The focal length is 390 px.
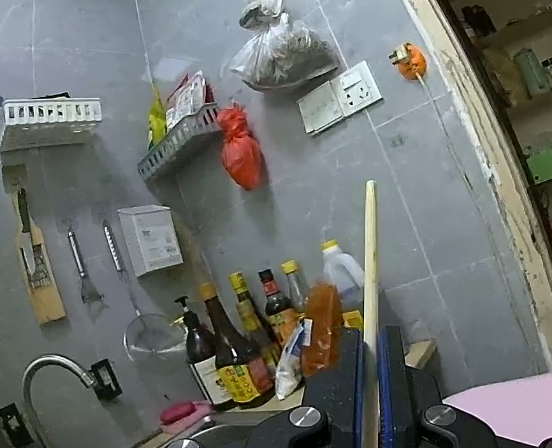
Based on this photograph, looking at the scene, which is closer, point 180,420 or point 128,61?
point 180,420

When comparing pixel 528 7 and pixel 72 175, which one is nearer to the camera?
pixel 72 175

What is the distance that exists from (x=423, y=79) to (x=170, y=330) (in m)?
0.780

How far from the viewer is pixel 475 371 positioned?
2.120ft

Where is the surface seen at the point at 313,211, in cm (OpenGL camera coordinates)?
(7.9, 2.5, -82.0)

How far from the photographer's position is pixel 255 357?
30.38 inches

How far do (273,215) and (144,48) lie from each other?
0.747 m

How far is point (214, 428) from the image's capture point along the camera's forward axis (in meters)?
0.716

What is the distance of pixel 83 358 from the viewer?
0.736m

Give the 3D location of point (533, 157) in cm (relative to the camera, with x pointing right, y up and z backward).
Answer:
(112.5, 31.2, -144.8)

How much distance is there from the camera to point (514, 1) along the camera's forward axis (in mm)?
1522

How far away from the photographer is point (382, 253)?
0.737 m

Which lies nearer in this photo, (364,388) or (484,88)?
(364,388)

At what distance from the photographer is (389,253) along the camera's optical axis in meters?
0.726

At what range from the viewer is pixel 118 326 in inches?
32.37

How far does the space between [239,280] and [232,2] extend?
27.21 inches

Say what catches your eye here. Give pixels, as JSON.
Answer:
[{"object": "ladle", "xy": [370, 268]}]

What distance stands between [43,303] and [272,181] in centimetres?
57.5
